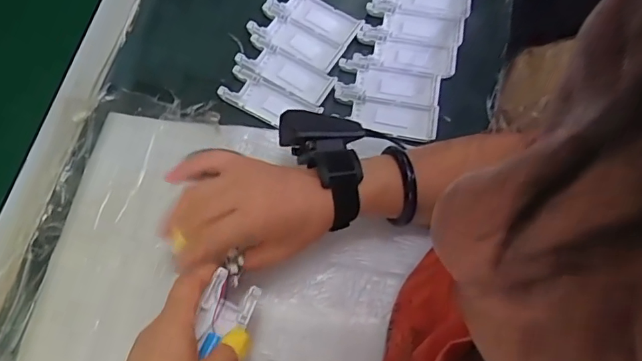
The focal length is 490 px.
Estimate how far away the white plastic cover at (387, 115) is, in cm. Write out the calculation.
Edges: (350, 113), (437, 126)
Real size ≈ 8.9 cm
Apparent size = sqrt((437 - 350)^2 + (126 - 113)^2) = 88 px
Depth = focal length * real size / apparent size = 490 * 8.9 / 88 = 49.6 cm
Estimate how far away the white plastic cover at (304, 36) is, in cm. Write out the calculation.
Edges: (262, 5), (345, 48)
Real size ≈ 10.1 cm
Apparent size = sqrt((345 - 262)^2 + (48 - 5)^2) = 93 px
Depth = focal length * real size / apparent size = 490 * 10.1 / 93 = 53.2 cm
